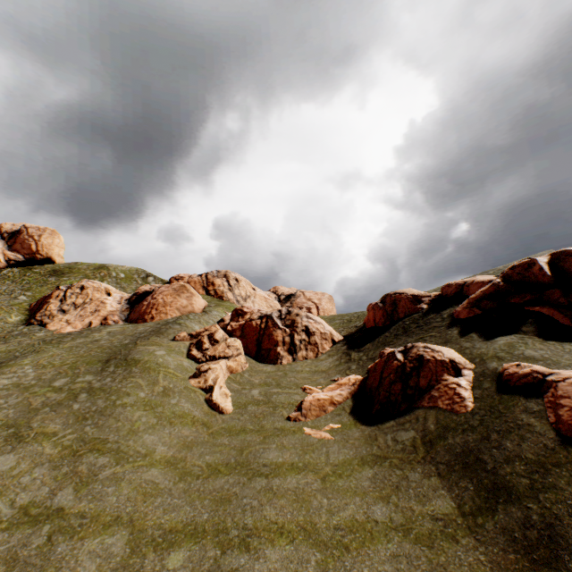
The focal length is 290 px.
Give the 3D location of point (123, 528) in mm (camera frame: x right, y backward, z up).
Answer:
(-5570, -9820, -8332)

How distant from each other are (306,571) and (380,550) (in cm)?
219

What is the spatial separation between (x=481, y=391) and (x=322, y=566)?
974cm

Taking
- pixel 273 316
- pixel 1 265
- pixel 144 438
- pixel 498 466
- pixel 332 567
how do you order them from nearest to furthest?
pixel 332 567 → pixel 498 466 → pixel 144 438 → pixel 273 316 → pixel 1 265

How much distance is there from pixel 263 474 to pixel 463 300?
64.0 feet

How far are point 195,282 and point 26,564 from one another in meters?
52.9

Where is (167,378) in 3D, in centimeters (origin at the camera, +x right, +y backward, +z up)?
(-809, -1955, -632)

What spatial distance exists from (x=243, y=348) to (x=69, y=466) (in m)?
17.8

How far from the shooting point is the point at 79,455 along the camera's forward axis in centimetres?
1316

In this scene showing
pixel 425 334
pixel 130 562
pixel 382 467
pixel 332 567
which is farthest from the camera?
pixel 425 334

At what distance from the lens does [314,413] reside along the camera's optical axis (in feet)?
54.6

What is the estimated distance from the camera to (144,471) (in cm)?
1237

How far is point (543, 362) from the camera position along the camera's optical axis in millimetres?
12969

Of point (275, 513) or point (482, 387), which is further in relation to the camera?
point (482, 387)

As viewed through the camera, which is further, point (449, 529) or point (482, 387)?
point (482, 387)

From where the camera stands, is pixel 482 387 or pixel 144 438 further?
pixel 144 438

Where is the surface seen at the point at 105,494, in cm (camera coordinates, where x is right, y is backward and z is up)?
(-709, -1121, -818)

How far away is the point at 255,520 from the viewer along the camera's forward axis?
9711mm

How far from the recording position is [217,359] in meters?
23.6

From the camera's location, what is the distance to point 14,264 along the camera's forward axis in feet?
191

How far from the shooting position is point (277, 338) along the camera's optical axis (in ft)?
94.3

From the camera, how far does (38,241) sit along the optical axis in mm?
61406

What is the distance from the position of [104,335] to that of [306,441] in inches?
959
